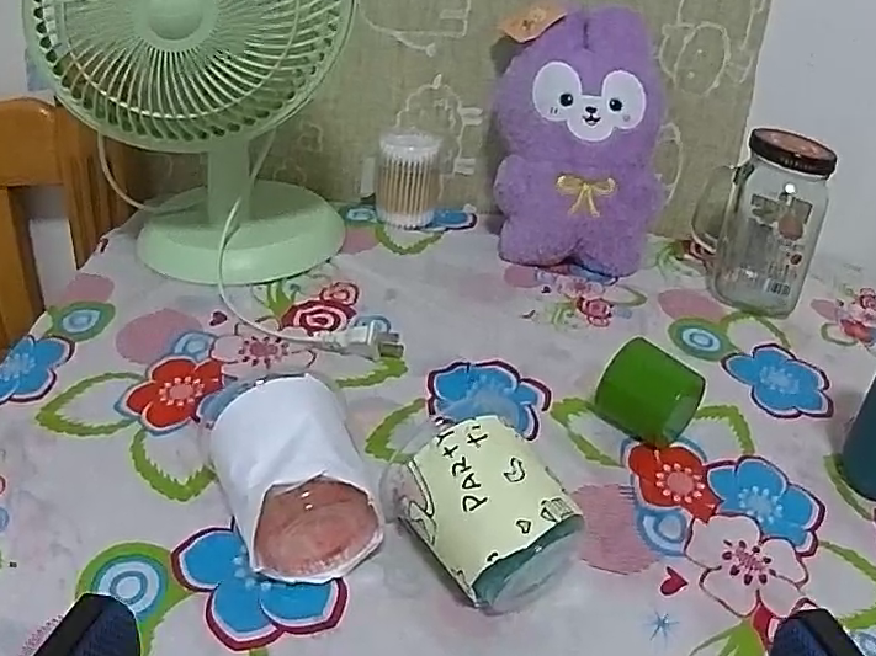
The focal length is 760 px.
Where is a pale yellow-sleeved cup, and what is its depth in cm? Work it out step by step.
Pixel: (494, 512)
Edge pixels: (428, 554), (544, 462)
Size in the image = sqrt((544 - 428)^2 + (554 - 462)^2) = 148 px
True size ≈ 6.3 cm
Distance from the camera = focal length * true size / size in the image = 760 * 6.3 / 148 = 32.4 cm
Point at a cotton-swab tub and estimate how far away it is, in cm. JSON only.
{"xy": [412, 180], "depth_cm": 63.0}
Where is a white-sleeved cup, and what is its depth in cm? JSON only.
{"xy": [297, 481], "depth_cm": 30.2}
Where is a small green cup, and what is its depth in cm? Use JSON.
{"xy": [648, 389], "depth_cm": 41.7}
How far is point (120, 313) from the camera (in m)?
0.505
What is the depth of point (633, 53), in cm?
56.9
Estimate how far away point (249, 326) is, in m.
0.506
